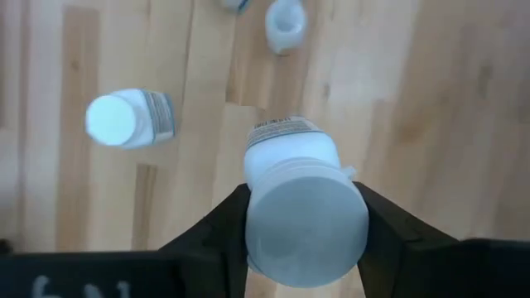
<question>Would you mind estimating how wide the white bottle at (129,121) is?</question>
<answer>49 mm</answer>
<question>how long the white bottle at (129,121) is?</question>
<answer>81 mm</answer>
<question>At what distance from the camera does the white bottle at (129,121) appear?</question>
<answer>204 mm</answer>
